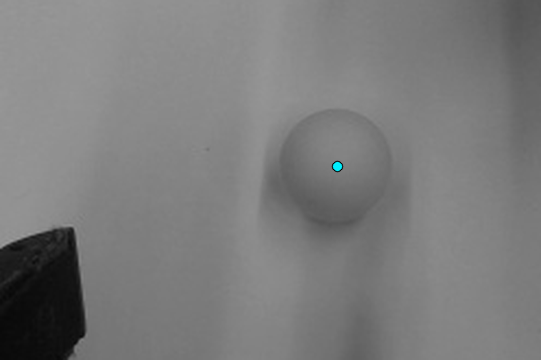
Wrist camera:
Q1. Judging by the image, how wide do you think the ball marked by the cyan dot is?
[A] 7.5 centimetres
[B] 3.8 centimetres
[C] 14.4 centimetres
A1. B

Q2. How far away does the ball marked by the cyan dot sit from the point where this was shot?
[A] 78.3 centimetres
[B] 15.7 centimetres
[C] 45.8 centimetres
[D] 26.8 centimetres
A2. B

